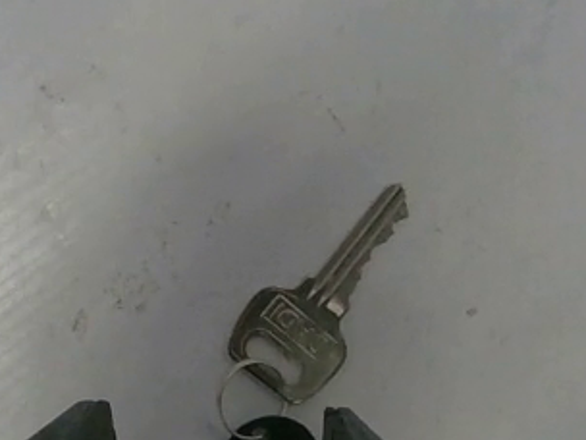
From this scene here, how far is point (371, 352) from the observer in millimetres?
185

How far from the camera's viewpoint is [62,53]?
0.570 feet

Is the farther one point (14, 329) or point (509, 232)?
point (509, 232)

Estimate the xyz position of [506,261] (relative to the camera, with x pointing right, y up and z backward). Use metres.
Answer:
(0.048, -0.010, -0.191)

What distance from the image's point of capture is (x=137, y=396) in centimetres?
17.4

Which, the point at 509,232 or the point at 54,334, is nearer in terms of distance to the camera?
the point at 54,334

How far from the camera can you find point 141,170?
17.6 cm

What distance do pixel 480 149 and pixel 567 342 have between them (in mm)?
49

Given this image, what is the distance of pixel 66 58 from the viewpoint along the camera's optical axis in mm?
174

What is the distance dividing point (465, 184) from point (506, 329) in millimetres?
34

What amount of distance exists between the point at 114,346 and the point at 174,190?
3.5 cm

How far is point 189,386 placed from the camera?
177mm

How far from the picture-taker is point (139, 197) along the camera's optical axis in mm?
176

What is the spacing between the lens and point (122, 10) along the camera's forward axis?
0.579ft

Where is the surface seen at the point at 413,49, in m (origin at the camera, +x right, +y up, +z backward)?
(0.026, 0.036, -0.189)

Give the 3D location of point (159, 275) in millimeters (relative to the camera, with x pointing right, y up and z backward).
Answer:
(-29, -12, -176)

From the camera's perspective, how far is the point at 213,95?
180 millimetres

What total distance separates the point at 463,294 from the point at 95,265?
82 millimetres

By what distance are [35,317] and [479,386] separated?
0.100 m
